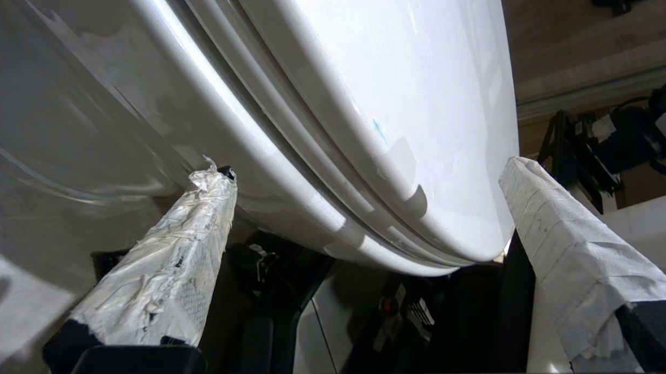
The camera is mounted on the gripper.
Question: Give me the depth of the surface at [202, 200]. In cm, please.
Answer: It's 9.8 cm away.

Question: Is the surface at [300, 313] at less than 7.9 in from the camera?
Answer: No

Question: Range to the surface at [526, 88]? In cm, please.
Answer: 120.0 cm, roughly.

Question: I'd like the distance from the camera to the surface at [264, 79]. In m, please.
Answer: I'd estimate 0.118 m.

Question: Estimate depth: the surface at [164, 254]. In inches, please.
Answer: The depth is 3.1 in.

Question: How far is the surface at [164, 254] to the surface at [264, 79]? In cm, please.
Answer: 6.6 cm

